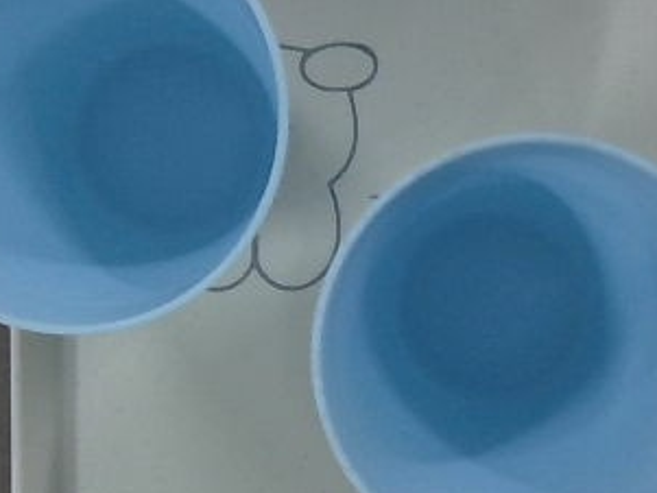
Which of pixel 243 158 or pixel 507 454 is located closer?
pixel 507 454

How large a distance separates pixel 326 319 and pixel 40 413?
11.3 centimetres

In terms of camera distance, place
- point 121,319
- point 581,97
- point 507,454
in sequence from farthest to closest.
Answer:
1. point 581,97
2. point 507,454
3. point 121,319

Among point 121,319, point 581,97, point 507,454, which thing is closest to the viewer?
point 121,319

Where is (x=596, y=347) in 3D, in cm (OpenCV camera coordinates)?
(6.4, 2.4, 24.0)

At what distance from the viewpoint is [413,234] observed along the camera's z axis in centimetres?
24.7

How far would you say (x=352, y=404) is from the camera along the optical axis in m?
0.195

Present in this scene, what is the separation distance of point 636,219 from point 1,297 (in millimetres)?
121

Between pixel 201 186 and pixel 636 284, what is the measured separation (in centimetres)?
10.8

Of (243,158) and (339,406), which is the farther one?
(243,158)

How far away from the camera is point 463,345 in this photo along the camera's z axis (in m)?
0.254

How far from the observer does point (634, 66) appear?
9.88 inches

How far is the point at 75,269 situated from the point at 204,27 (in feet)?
0.216

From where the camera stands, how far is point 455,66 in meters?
0.254

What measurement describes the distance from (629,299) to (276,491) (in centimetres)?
10.3

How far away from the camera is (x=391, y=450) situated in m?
0.201

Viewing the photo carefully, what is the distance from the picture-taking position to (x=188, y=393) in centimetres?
26.2

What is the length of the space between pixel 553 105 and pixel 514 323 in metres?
0.055

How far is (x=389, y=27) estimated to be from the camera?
0.254 m

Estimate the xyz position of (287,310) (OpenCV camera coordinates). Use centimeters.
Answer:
(-1.1, 1.7, 25.9)

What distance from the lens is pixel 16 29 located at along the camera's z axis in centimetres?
21.7

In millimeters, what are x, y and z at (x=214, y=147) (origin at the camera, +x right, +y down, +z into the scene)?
(-28, -25, 256)
